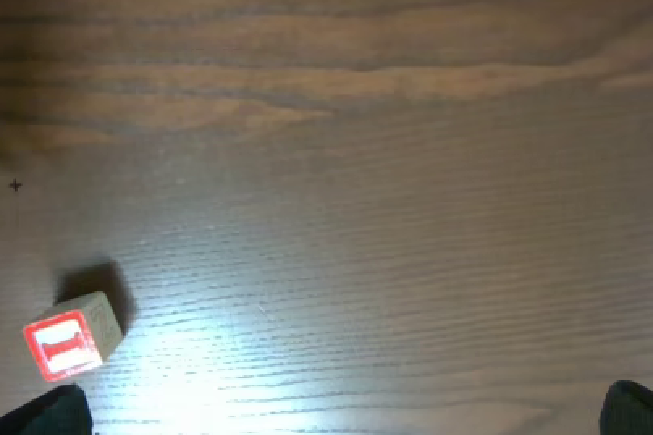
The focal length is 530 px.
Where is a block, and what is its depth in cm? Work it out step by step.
Pixel: (75, 333)
Opposite edges: (60, 305), (88, 369)
Apparent size = sqrt((88 - 60)**2 + (369 - 305)**2) = 70 px
Actual size ~ 3.3 cm
Depth = focal length * actual size / apparent size = 530 * 3.3 / 70 = 25.0 cm
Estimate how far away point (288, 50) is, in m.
0.255
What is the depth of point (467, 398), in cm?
29.7
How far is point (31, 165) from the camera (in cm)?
25.9
